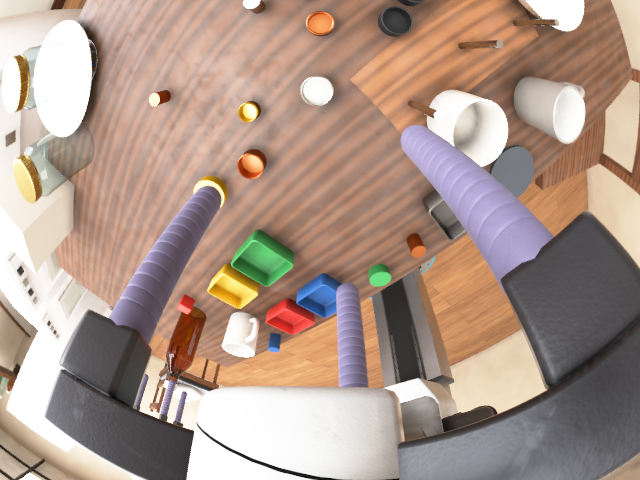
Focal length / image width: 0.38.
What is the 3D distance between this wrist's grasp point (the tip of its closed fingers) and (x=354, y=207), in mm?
258

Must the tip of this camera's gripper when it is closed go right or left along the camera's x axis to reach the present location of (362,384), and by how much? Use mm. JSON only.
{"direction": "right", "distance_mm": 22}

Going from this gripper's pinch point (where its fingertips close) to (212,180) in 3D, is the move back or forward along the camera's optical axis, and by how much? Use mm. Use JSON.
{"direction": "forward", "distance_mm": 203}

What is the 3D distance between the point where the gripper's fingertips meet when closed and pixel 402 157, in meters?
0.251

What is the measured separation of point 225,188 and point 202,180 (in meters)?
0.040

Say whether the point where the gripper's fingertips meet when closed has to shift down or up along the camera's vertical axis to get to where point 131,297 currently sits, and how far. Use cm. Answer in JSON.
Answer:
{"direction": "down", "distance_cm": 3.4}

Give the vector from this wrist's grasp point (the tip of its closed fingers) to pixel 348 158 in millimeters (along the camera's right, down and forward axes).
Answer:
(40, -103, 196)

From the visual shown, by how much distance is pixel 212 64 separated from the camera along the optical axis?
244mm

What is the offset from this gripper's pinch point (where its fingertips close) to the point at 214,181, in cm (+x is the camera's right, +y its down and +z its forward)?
(-16.6, -7.6, 20.4)

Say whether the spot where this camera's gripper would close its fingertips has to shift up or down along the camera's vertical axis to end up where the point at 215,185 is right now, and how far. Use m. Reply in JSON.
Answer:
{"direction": "up", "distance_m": 0.070}

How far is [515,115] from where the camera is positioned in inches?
10.36

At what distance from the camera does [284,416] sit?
0.032 metres

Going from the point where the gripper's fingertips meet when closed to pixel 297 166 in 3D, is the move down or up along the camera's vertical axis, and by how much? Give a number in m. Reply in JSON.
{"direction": "up", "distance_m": 0.094}

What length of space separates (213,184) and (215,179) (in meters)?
0.010

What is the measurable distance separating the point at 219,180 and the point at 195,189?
43 millimetres

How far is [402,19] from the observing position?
0.202 m

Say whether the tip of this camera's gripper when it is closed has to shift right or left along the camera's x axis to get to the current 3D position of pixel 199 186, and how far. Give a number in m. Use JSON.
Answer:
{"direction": "left", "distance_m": 0.193}

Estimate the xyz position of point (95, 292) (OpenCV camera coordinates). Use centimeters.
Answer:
(-84.3, 19.7, 61.3)

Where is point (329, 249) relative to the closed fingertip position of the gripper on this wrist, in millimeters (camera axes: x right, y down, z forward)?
(16, 33, 308)

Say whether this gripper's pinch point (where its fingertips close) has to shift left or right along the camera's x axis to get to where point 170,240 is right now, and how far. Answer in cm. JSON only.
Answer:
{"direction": "left", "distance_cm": 6.2}
